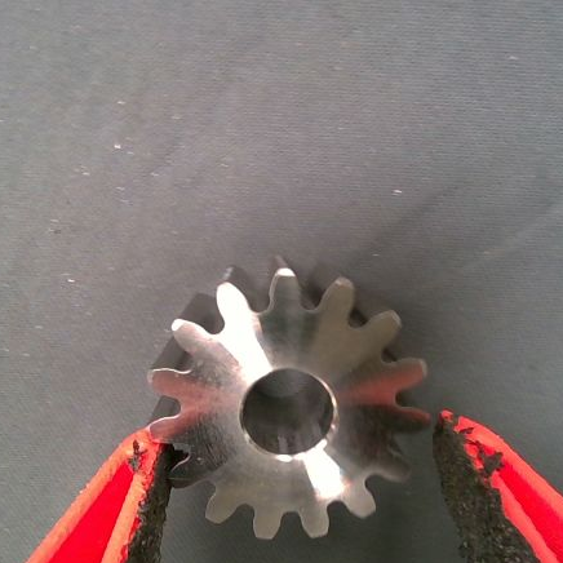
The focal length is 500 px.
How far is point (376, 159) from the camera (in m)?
0.110
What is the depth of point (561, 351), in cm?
11.9
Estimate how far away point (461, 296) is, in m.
0.116
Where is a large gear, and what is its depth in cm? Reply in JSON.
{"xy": [278, 451], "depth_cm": 8.5}
